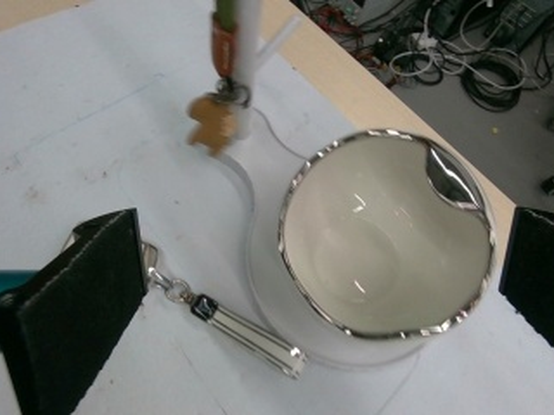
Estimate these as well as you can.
[request] Not the length, the width: how wide is the white bowl at column 388, row 234? Write numbers in words.
[reply] One hundred twenty-one millimetres.
